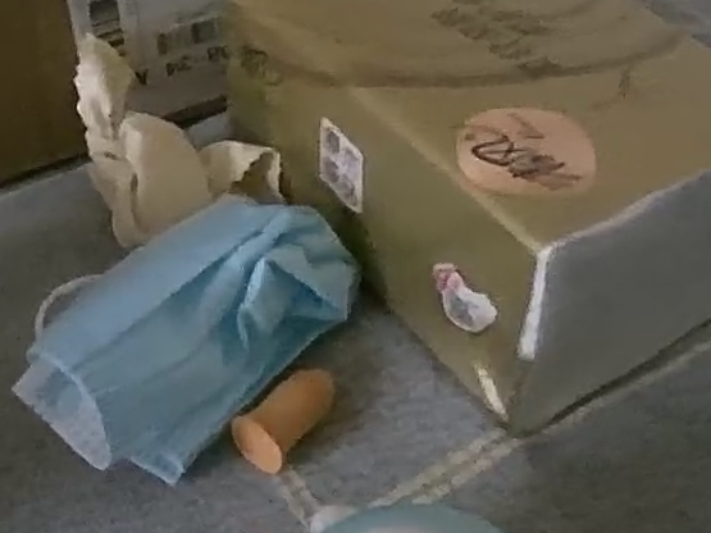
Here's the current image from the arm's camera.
Prompt: Which way should the camera pan to bring the blue face mask to the middle of the frame: left or right?
Response: left

Prompt: A cursor meant for the blue face mask was placed on the closed tan parcel by mistake. Which direction, as seen in this photo, corrects it: right or left?
Response: left

Prompt: Once the picture is rotated 180 degrees, which would have the larger top-origin y pixel value, the closed tan parcel or the blue face mask?
Response: the closed tan parcel

Prompt: Suppose the picture is rotated 270 degrees counterclockwise. Is the closed tan parcel then in the bottom or top half?
Response: bottom

